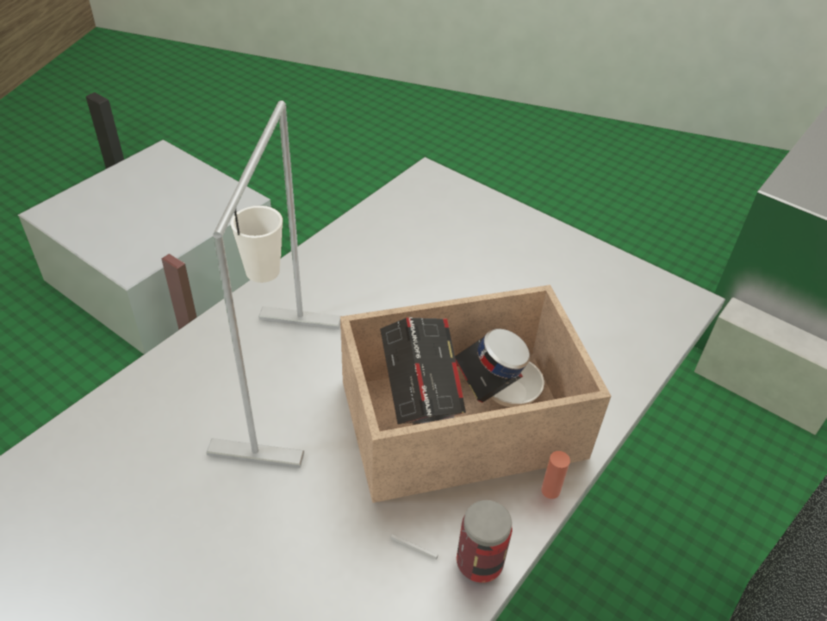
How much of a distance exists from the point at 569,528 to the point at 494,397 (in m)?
0.982

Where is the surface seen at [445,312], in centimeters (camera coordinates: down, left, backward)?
(0.4, -5.6, -136.3)

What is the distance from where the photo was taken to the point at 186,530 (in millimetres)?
1217

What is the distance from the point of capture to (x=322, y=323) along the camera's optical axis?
1530 mm

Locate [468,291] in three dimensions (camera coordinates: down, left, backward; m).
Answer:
(-0.040, -0.113, -1.628)

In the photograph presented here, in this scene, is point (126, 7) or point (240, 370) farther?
point (126, 7)

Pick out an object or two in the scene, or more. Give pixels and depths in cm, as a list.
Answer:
- cup [259,247]: 108.8 cm
- box [422,370]: 119.8 cm

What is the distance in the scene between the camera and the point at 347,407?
4.595 feet

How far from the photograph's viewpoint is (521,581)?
119.3cm

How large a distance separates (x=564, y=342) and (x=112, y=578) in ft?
2.630

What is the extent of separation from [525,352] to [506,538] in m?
0.338

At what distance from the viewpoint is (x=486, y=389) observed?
4.455ft

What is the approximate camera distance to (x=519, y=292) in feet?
4.532

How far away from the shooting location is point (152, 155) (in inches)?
113.13

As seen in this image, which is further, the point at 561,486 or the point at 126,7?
the point at 126,7

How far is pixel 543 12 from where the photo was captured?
3510 mm

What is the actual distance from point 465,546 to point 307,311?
61.1cm

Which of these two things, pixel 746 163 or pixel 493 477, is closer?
pixel 493 477
